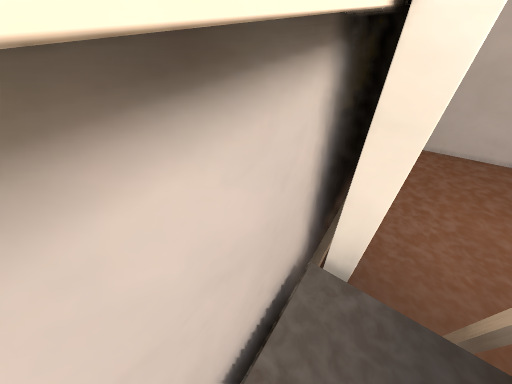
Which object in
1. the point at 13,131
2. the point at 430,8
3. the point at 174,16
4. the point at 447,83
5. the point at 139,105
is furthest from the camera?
the point at 447,83

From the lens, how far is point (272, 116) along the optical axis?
218 millimetres

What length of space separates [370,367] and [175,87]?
0.585 m

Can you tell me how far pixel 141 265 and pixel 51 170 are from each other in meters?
0.089

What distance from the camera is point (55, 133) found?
0.085 metres

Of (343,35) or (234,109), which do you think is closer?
(234,109)

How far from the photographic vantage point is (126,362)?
17.1 cm

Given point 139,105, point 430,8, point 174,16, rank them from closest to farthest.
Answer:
point 174,16 → point 139,105 → point 430,8

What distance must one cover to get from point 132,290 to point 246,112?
178 mm

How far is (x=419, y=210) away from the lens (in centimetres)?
115.6

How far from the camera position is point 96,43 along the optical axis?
0.085m

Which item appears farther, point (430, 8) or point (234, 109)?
point (430, 8)

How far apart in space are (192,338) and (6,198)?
26.0 cm

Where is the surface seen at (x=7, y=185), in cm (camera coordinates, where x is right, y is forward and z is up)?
(-10.3, 7.9, 0.3)

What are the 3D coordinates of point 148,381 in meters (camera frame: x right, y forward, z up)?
(-0.118, 0.209, -0.207)

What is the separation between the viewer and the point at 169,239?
0.160m

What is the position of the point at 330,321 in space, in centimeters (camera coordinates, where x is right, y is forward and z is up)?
(17.9, 45.9, -31.1)

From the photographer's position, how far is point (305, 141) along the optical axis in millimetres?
326

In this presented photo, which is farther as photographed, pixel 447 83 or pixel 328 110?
pixel 328 110

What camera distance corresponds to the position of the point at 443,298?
805 mm

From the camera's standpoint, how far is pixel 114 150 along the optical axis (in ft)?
0.346

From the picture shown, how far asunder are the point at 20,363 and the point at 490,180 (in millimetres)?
2105

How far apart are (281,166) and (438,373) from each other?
20.68 inches
